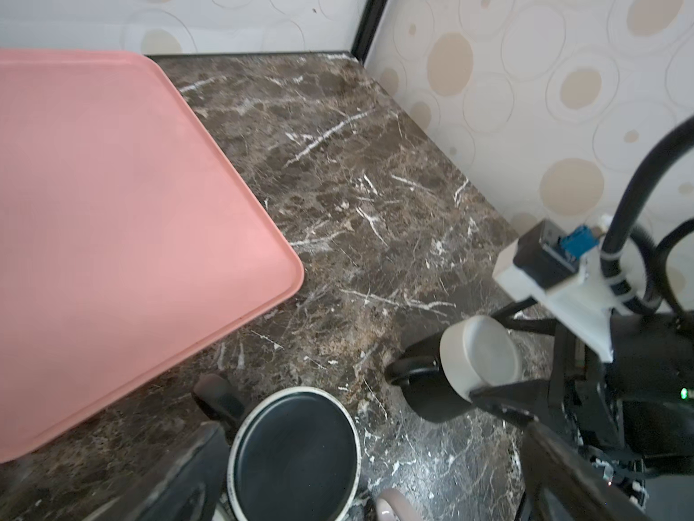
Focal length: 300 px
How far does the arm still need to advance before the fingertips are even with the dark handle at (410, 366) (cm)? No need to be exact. About 17 cm
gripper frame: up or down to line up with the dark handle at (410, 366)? Down
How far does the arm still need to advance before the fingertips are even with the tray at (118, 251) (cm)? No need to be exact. About 20 cm
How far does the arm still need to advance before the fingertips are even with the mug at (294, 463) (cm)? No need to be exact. About 5 cm
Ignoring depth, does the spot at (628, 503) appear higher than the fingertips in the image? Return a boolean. False
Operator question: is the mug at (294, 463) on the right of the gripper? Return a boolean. False
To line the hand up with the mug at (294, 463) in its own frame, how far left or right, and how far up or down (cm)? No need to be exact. Left 5 cm; down 9 cm
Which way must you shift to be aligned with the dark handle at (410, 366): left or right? Right
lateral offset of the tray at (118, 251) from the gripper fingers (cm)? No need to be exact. Left 23 cm
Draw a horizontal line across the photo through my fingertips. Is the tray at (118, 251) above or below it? Above
